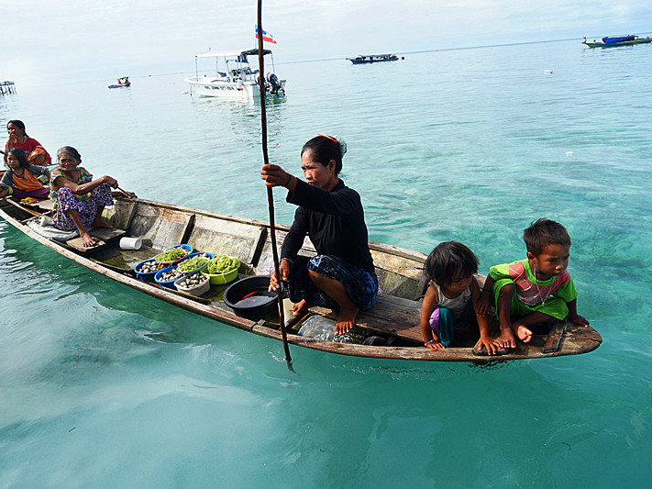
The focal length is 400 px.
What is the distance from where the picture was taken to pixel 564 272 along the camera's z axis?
2.65 m

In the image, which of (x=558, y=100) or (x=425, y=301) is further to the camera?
(x=558, y=100)

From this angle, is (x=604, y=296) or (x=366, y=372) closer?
(x=366, y=372)

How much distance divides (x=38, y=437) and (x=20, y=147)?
6649 mm

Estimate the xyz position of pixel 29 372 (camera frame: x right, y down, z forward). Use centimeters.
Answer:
(-292, 126, 390)

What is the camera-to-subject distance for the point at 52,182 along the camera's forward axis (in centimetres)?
539

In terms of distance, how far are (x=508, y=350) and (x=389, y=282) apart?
1.52 meters

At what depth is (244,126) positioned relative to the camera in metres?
21.0

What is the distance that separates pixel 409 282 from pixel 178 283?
2470 mm

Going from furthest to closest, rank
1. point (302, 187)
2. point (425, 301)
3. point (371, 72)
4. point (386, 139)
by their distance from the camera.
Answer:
point (371, 72)
point (386, 139)
point (425, 301)
point (302, 187)

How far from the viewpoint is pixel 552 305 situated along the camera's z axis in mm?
2770

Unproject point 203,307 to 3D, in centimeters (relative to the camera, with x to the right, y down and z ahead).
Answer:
(-113, 58, 367)

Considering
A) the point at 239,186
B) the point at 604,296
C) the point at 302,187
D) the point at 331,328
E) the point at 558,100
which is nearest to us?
the point at 302,187

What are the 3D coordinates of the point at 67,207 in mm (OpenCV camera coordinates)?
(-3539, -502, 5424)

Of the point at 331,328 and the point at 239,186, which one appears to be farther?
the point at 239,186

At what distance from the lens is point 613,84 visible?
23.7 meters

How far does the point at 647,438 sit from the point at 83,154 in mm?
19617

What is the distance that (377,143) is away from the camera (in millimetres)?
14253

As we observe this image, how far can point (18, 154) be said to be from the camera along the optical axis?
6.88 m

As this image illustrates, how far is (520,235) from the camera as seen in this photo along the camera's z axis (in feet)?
21.9

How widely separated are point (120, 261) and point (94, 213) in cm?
107

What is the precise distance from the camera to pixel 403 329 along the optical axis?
3157 millimetres

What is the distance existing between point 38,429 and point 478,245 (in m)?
5.91
